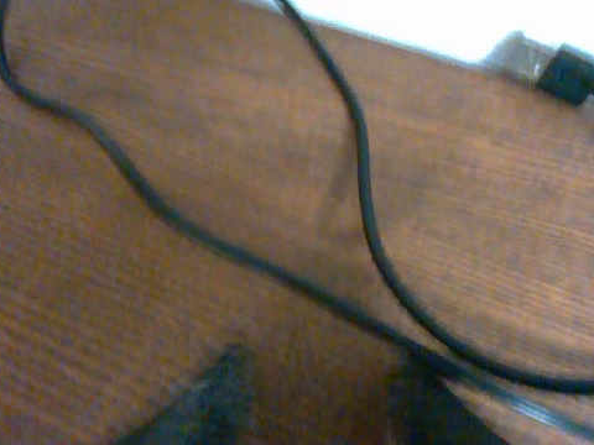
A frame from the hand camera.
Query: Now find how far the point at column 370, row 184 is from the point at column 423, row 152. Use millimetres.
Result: About 22 millimetres.
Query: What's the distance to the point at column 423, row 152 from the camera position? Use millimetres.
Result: About 129 millimetres.
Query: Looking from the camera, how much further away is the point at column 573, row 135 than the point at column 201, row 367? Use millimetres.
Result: About 23 millimetres.
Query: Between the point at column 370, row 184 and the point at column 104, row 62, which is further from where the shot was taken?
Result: The point at column 104, row 62.
